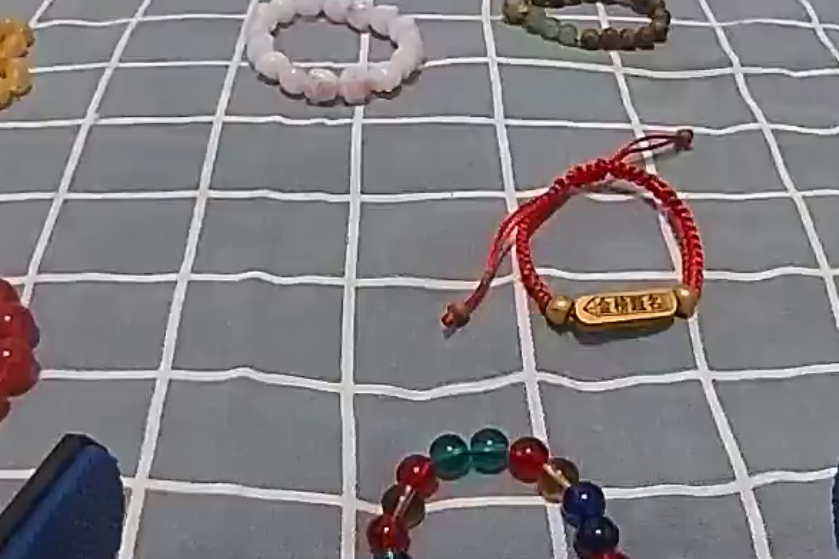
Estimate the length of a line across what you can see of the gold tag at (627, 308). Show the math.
Real size ≈ 2.9 cm
Edge pixels: (573, 313), (676, 304)
Apparent size = √((676 - 573)² + (313 - 304)²) = 103 px
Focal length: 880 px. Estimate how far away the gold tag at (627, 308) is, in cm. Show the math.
Distance from the camera = focal length × real size / apparent size = 880 × 2.9 / 103 = 24.8 cm
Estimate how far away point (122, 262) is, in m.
0.246
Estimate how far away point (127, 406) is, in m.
0.207
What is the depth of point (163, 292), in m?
0.239
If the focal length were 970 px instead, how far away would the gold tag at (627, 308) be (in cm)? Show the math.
Distance from the camera = focal length × real size / apparent size = 970 × 2.9 / 103 = 27.3 cm
